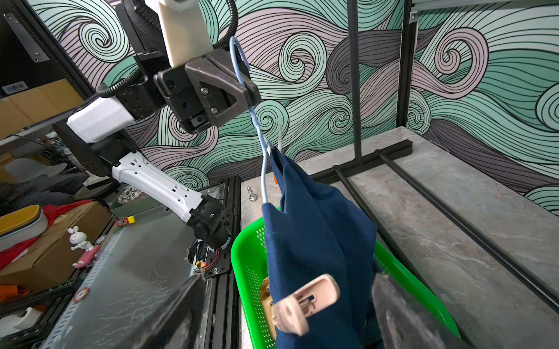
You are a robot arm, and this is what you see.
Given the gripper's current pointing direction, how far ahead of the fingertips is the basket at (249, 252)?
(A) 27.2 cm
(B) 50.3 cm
A
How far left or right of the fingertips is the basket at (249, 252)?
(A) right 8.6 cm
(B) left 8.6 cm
B
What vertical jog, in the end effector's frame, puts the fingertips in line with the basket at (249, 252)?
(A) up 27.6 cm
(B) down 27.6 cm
B
